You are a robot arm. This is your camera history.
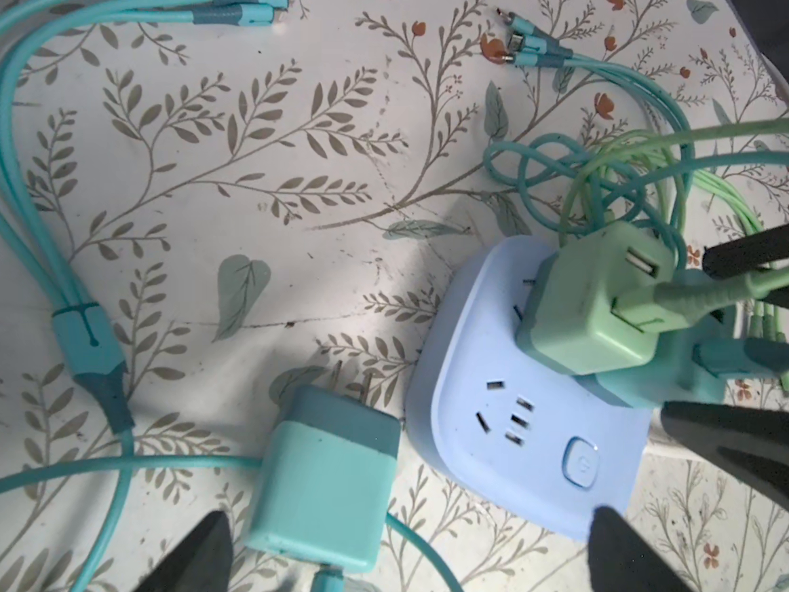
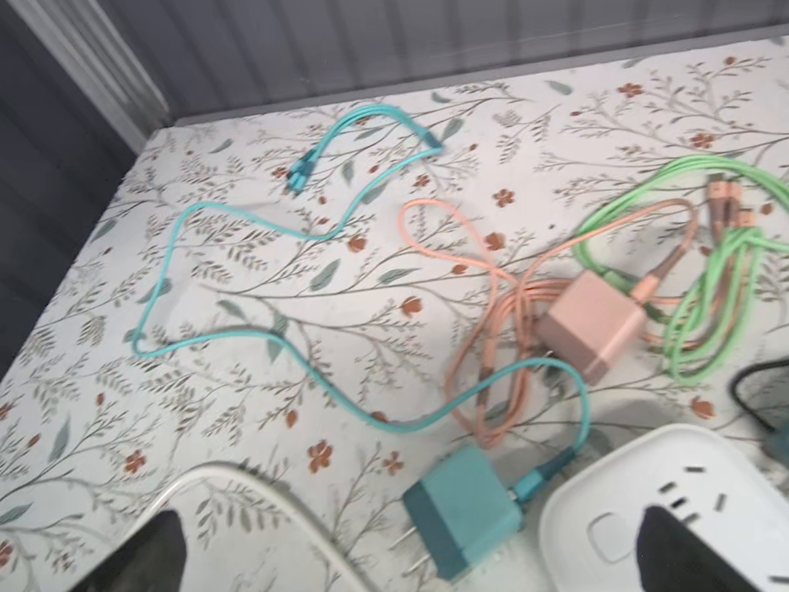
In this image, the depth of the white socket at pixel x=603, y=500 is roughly 19.9 centimetres.
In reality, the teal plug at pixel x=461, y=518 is 4.4 centimetres wide.
